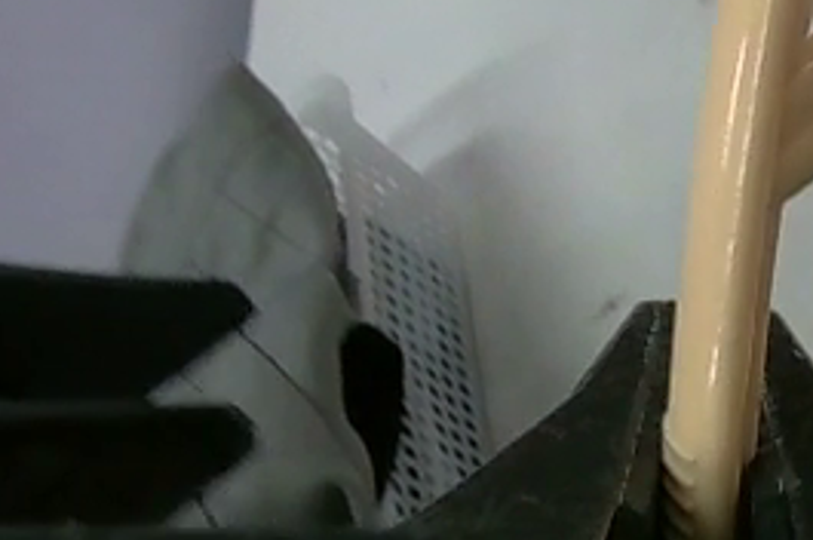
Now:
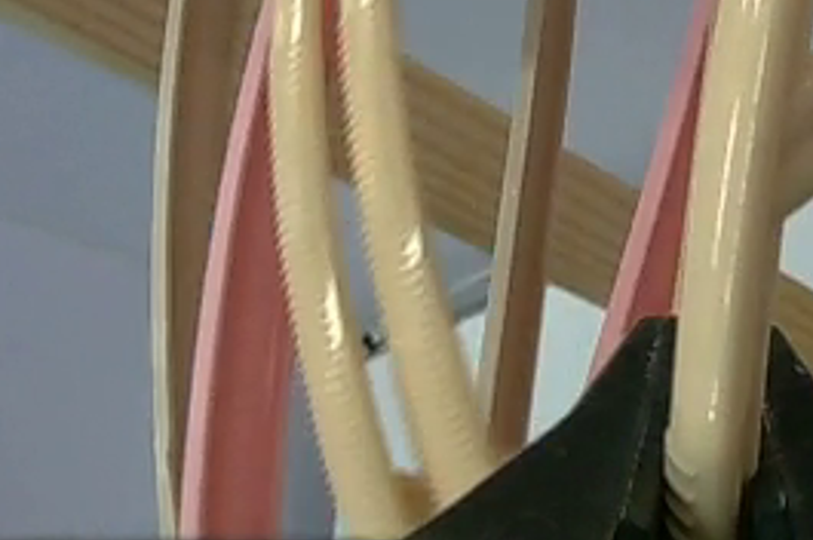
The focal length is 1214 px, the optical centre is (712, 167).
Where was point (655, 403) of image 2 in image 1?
on the gripper
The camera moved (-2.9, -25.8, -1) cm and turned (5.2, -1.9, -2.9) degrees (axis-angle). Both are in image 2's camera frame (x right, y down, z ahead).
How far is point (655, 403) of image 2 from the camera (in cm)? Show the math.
Same point in image 1: it moves with the camera, so can't triangulate
Estimated depth ≈ 11.0 cm
